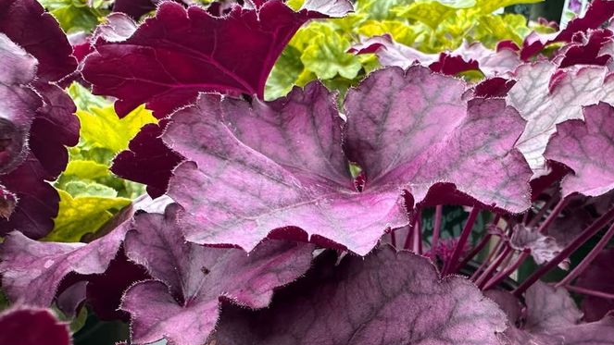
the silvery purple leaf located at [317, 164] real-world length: 6.3 in.
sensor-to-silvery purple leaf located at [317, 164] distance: 22.3 in.
